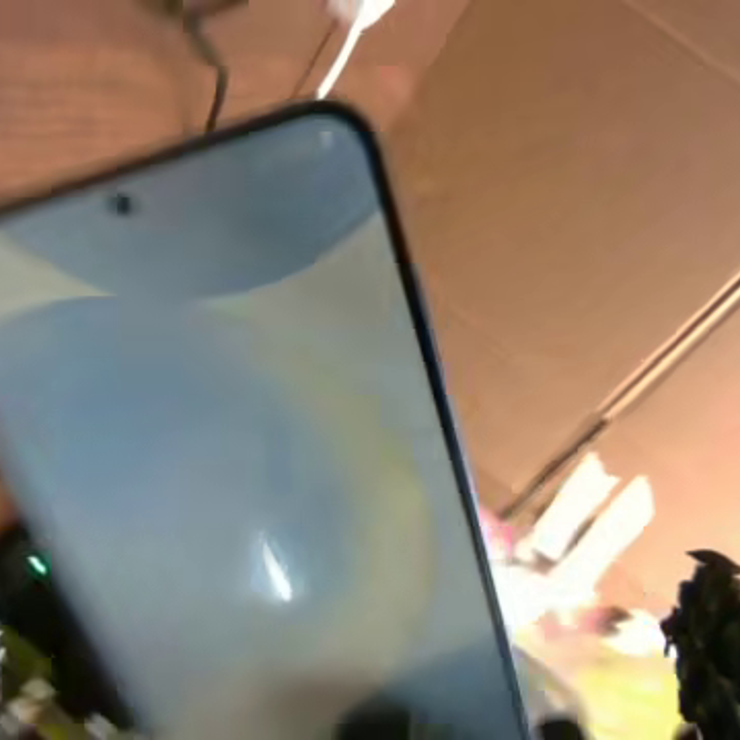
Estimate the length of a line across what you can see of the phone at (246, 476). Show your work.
Actual size ≈ 7.3 cm
Edges: (43, 544), (448, 409)
Size in the image = √((448 − 43)² + (544 − 409)²) = 427 px
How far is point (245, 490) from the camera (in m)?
0.11
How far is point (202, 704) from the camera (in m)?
0.13
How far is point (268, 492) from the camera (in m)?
0.11
